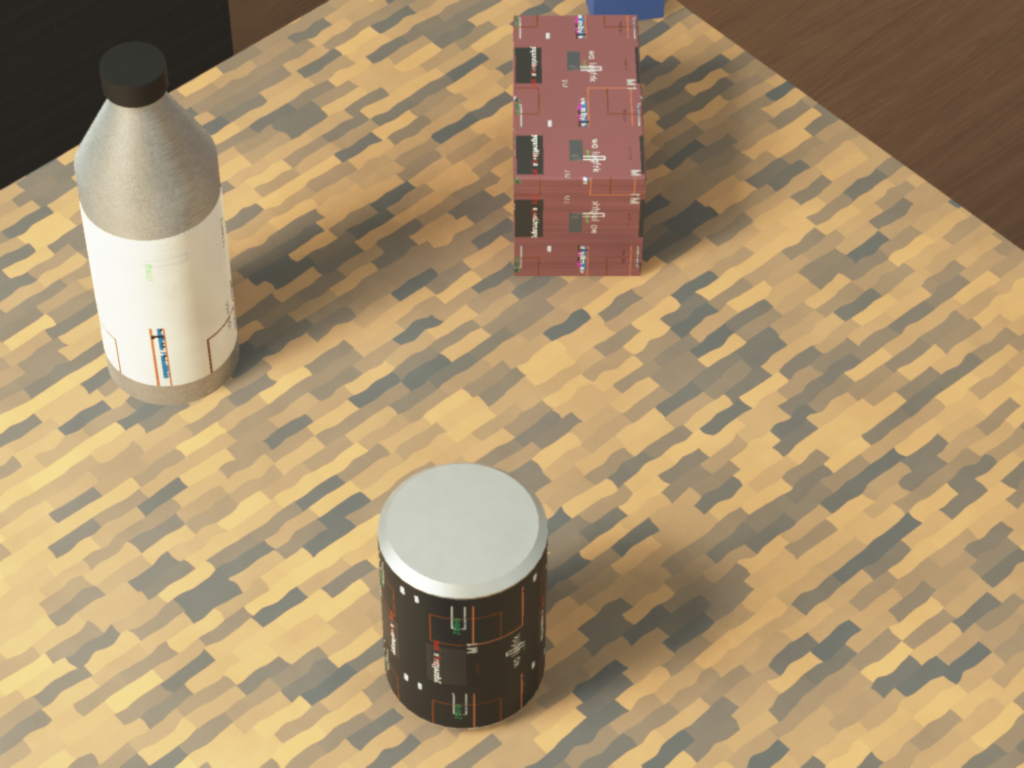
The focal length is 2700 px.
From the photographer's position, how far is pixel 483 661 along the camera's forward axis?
1.184m

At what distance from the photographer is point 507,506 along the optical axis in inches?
46.19

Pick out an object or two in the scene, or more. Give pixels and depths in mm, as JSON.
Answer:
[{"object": "can", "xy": [463, 594], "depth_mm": 1146}, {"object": "bottle", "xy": [156, 236], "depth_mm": 1259}]

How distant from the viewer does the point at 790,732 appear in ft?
4.032

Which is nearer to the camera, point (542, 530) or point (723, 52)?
point (542, 530)

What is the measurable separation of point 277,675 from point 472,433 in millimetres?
170

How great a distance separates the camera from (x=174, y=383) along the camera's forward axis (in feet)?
4.396

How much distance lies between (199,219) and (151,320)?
0.065 metres

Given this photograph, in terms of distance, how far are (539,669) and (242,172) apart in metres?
0.371

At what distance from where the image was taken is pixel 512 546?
1.159 meters

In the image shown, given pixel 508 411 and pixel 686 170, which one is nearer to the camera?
pixel 508 411

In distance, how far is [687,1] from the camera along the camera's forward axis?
2480 mm

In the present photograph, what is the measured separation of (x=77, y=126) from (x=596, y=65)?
687mm

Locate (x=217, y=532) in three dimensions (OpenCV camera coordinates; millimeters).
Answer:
(-142, 72, 1301)

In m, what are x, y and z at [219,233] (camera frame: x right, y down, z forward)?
(-0.140, -0.072, 1.291)

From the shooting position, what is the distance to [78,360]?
137.1 centimetres

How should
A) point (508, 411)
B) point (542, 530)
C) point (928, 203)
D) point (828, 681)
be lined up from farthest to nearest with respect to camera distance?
1. point (928, 203)
2. point (508, 411)
3. point (828, 681)
4. point (542, 530)

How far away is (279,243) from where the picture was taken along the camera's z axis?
4.674 ft
